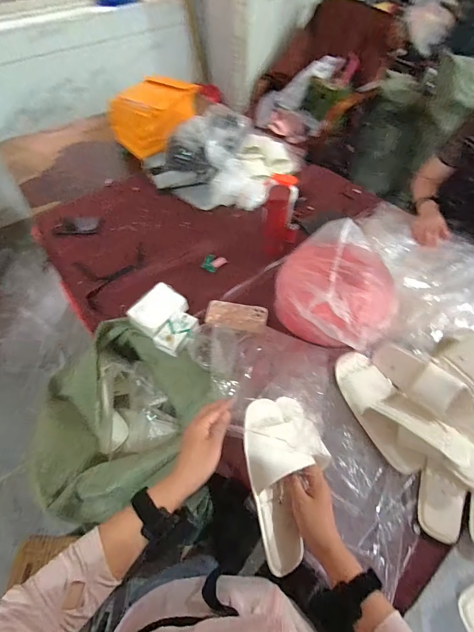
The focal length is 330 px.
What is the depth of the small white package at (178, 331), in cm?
82.7
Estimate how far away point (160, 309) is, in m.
0.858
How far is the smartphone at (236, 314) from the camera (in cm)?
90.0
